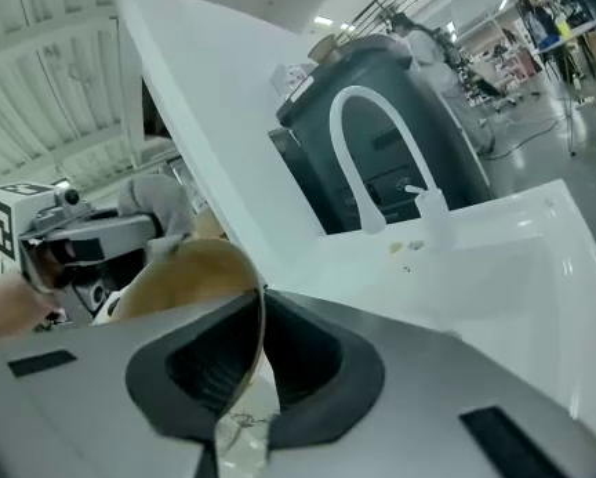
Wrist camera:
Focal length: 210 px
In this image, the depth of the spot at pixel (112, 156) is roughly 2.301 m.
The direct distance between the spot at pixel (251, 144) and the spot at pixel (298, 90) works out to 0.259 m.
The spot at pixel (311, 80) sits 0.561 m from the camera.
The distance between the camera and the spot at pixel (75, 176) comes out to 2.039 m.
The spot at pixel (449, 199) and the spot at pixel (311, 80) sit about 0.587 m from each other.
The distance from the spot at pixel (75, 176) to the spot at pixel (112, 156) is 0.713 m.
